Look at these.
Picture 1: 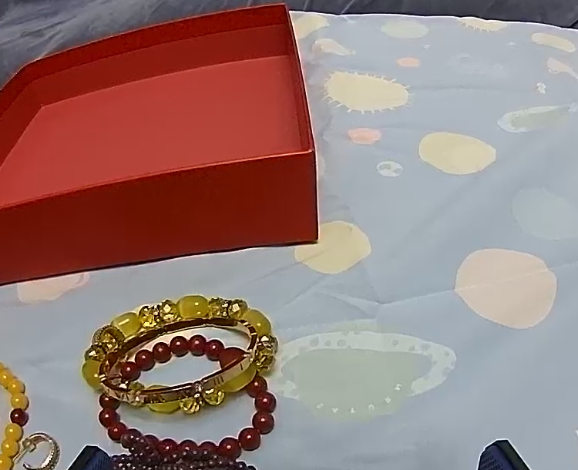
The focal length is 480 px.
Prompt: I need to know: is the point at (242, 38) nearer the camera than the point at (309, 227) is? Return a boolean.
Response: false

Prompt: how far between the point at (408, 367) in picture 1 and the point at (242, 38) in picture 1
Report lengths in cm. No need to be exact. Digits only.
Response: 31

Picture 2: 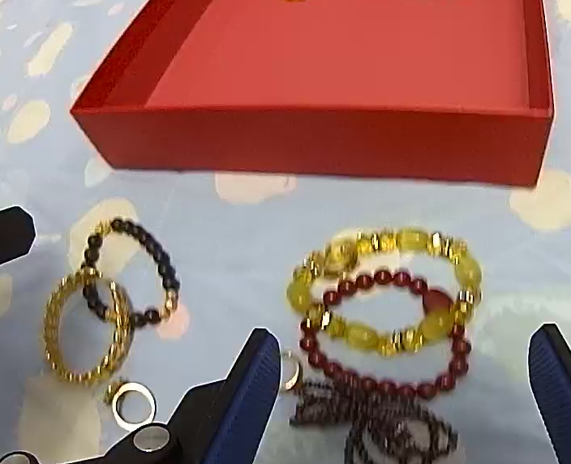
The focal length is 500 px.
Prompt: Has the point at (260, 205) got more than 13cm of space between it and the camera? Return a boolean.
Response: true

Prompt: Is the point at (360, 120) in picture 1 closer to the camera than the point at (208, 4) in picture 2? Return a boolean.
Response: true

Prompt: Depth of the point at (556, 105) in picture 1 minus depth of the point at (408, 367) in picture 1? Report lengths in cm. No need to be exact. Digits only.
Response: 14

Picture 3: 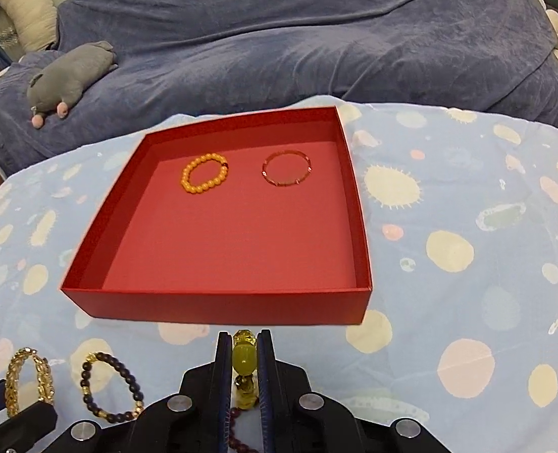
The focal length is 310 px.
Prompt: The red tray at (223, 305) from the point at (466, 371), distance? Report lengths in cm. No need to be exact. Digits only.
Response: 18

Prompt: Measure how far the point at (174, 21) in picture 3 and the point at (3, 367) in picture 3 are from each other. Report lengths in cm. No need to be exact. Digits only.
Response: 129

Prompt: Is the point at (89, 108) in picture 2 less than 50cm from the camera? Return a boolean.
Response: true

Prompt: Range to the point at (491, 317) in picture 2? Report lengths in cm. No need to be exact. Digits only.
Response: 18

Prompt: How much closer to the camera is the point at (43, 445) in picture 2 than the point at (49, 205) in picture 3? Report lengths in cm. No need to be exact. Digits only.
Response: 18

